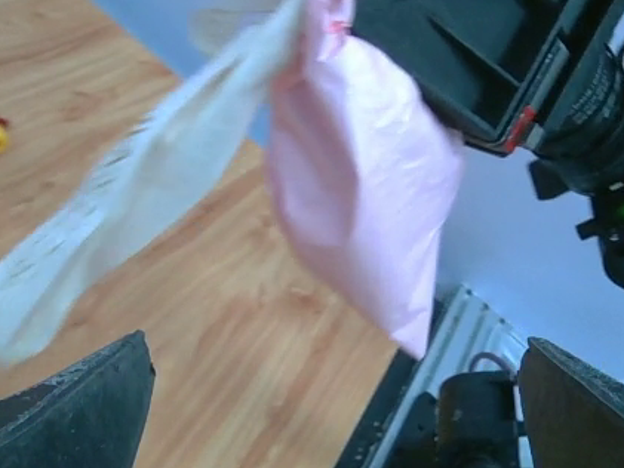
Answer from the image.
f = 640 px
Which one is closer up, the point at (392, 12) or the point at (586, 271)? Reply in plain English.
That would be the point at (392, 12).
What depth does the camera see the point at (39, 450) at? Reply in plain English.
That's 92 millimeters.
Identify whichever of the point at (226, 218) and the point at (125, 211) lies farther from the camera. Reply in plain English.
The point at (226, 218) is further.
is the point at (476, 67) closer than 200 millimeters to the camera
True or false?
False
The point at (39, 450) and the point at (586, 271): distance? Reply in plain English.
About 773 millimeters, straight-line.
